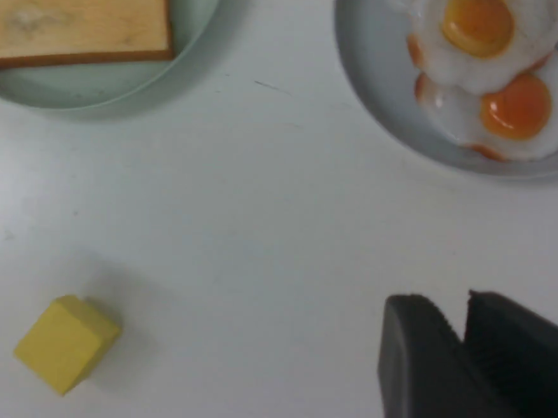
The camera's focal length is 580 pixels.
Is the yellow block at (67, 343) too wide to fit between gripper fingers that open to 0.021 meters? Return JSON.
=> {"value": true}
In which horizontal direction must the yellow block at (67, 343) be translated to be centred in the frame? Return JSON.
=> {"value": "right"}
